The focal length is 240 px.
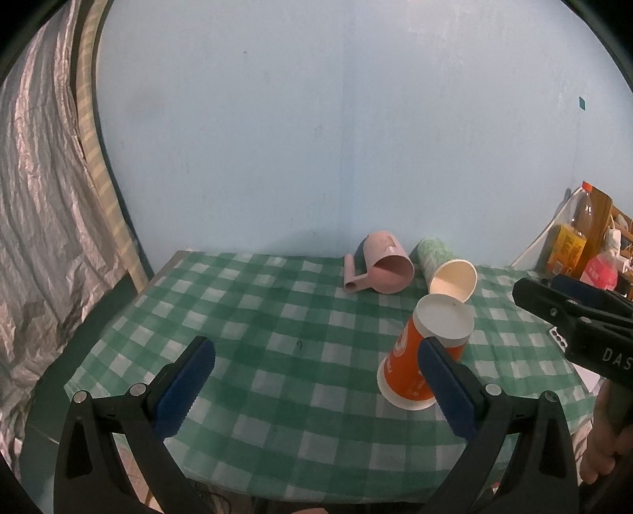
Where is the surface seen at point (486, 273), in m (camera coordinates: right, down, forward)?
(0.371, 0.015, 0.430)

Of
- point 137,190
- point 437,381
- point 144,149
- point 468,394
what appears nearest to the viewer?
point 468,394

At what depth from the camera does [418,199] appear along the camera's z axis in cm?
39.8

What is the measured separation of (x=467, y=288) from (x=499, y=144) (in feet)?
0.92

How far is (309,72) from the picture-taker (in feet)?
0.97

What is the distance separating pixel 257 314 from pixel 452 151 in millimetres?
419

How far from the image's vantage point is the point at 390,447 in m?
0.18

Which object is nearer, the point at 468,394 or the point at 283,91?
the point at 468,394

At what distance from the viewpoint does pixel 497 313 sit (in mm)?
331

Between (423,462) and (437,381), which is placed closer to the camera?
(437,381)

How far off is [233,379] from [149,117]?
0.49 metres

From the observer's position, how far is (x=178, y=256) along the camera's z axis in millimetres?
462

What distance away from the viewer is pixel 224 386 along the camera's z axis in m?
0.24

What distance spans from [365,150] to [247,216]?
0.25m

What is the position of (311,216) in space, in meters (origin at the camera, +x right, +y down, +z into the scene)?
(-0.006, -0.091, 0.435)

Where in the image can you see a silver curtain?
(44, 222)

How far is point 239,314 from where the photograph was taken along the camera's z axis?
1.111 ft

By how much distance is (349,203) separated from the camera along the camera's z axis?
41.6cm
